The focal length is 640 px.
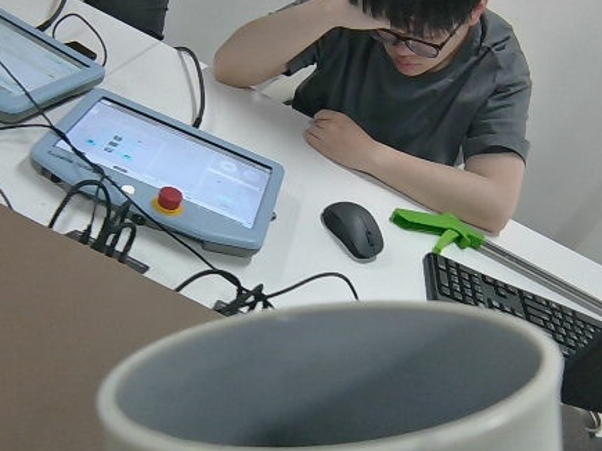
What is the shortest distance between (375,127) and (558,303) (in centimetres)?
47.6

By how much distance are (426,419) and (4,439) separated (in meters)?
0.346

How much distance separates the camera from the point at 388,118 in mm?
1239

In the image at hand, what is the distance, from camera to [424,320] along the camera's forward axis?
5.72 inches

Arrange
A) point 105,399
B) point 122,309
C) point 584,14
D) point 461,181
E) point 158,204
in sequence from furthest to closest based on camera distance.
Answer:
point 584,14, point 461,181, point 158,204, point 122,309, point 105,399

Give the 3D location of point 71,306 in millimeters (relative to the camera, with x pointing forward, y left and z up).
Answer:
(503, 182, -64)

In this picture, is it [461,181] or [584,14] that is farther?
[584,14]

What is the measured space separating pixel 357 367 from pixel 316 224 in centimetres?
77.5

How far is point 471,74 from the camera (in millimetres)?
1174

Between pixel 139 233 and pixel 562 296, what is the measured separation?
2.320ft

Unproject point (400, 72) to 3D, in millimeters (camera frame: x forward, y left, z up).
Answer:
(1181, -183, 282)

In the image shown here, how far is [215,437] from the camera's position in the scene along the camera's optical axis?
0.146 m

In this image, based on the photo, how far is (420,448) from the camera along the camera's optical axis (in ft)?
0.300

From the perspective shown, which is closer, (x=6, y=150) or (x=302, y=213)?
(x=6, y=150)

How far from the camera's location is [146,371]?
13.1 cm

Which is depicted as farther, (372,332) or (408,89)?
(408,89)

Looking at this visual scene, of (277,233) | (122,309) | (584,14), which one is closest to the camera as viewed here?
(122,309)

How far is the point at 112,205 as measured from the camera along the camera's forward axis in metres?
0.731

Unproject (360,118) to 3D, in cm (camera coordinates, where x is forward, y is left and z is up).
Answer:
(125.9, -11.7, 21.1)

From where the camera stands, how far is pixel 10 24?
956 mm

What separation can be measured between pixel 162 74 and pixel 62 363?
73.3 cm

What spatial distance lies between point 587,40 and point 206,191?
1813 millimetres

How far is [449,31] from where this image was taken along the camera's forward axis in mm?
976
